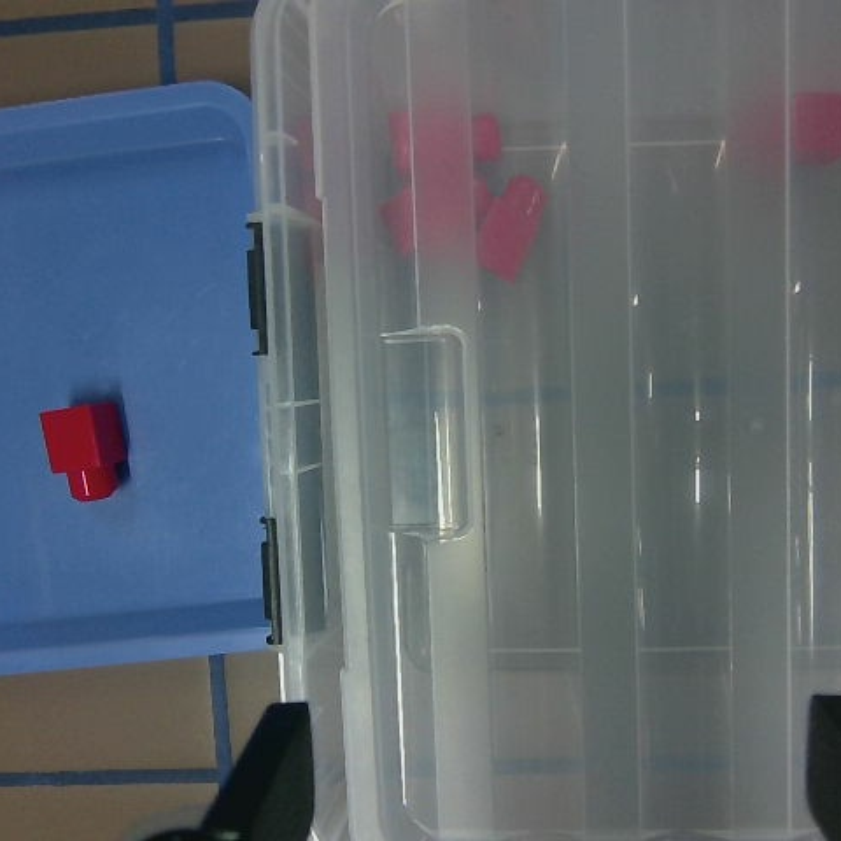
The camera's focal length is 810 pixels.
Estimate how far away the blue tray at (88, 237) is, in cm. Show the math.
Real span: about 33.0 cm
Edge pixels: (83, 101), (96, 665)
Span in pixels = sqrt((96 - 83)^2 + (665 - 101)^2) = 564 px
Distance = focal length * real span / span in pixels = 810 * 33.0 / 564 = 47.4 cm
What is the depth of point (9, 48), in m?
0.485
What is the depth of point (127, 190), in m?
0.488
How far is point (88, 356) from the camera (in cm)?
49.9
